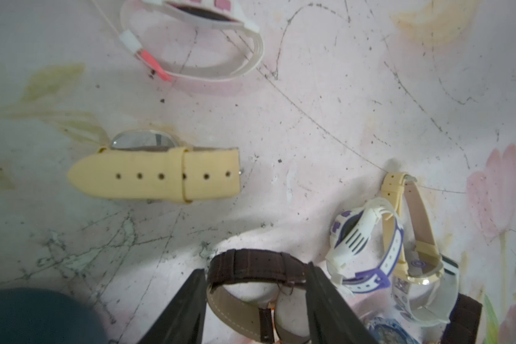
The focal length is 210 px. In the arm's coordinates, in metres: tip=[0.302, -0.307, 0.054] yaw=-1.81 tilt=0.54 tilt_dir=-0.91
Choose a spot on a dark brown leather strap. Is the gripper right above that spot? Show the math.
Dark brown leather strap: at (254, 267)
Going straight down, the gripper lands at: (247, 264)
Error right in the picture ≈ 0.004 m
Error up in the picture ≈ -0.002 m
Picture right, in the arm's axes = (cos(yaw), sin(yaw)) = (cos(-1.81), sin(-1.81)) = (-0.237, -0.972)
Picture up, in the arm's axes = (-sin(yaw), cos(yaw)) = (0.972, -0.237)
Move = error right × picture right + error up × picture up = 0.004 × (-0.237, -0.972) + (-0.002) × (0.972, -0.237) = (-0.003, -0.003) m
Goal = tip + move = (0.302, -0.307) + (-0.003, -0.003) = (0.299, -0.310) m
Distance to move = √((-0.003)² + (-0.003)²) = 0.004 m
Lined up (within 0.02 m)? 0.004 < 0.02, so yes
